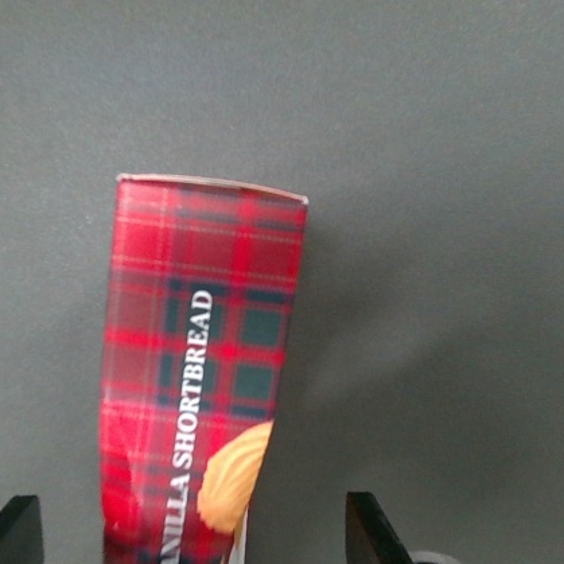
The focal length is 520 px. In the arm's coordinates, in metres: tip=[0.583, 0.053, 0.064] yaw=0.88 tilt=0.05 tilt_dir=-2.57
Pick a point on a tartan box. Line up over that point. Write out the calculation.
Tartan box: at (199, 391)
Spot straight below the gripper: (189, 497)
Error right in the image ~ 0.008 m
Error up in the image ~ 0.045 m
Image right, in the arm's axes = (cos(yaw), sin(yaw)) = (cos(0.88), sin(0.88)) = (0.637, 0.771)
Image up, in the arm's axes = (-sin(yaw), cos(yaw)) = (-0.771, 0.637)
Move = error right * image right + error up * image up = 0.008 * (0.637, 0.771) + 0.045 * (-0.771, 0.637) = (-0.030, 0.035) m
Target = tip + move = (0.583, 0.053) + (-0.030, 0.035) = (0.553, 0.088) m
Length of the move = sqrt((-0.030)**2 + 0.035**2) = 0.046 m
Lined up already (within 0.02 m)? 0.046 >= 0.02, so no
